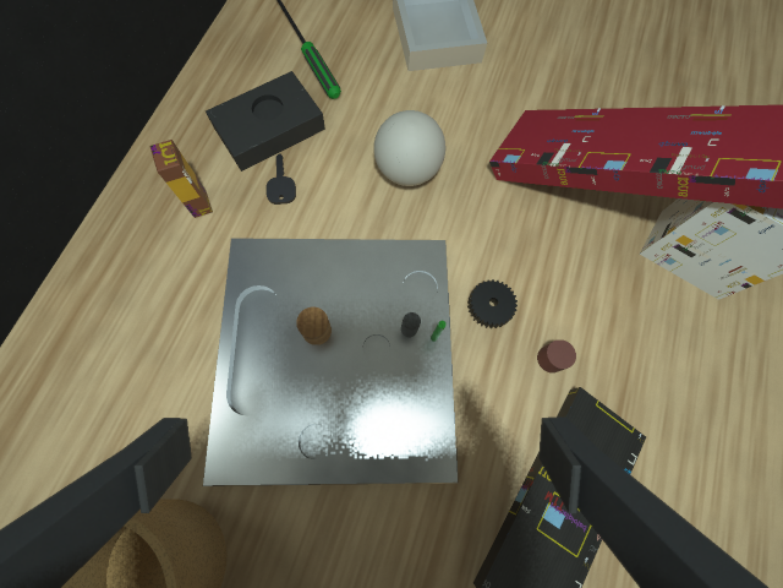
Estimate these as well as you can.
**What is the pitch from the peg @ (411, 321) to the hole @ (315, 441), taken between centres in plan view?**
100 millimeters

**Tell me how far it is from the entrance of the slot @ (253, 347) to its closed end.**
9 millimeters

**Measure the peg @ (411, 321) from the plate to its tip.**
23 millimeters

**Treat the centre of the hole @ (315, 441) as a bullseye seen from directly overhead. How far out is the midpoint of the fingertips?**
36 millimeters

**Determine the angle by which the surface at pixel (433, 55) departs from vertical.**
1 degree

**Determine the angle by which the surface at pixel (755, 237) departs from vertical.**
0 degrees

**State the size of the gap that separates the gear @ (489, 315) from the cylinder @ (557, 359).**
31 millimeters

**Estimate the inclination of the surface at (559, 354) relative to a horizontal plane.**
0 degrees

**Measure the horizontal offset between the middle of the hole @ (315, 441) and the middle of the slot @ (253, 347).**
79 millimeters

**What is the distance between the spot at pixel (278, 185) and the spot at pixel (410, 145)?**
116 millimeters

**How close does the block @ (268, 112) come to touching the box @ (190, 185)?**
32 millimeters

